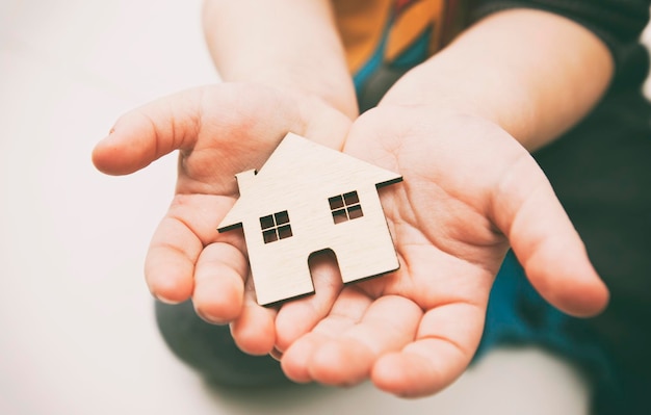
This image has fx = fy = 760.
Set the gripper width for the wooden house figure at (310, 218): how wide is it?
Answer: 59 millimeters.
